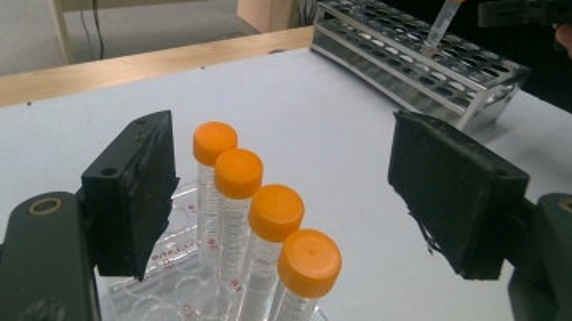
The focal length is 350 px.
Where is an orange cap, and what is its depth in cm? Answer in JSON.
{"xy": [310, 259], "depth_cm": 11.6}
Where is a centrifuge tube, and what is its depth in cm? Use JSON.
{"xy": [277, 206], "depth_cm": 13.3}
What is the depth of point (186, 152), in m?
0.326
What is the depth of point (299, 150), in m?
0.344
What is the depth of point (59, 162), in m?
0.299
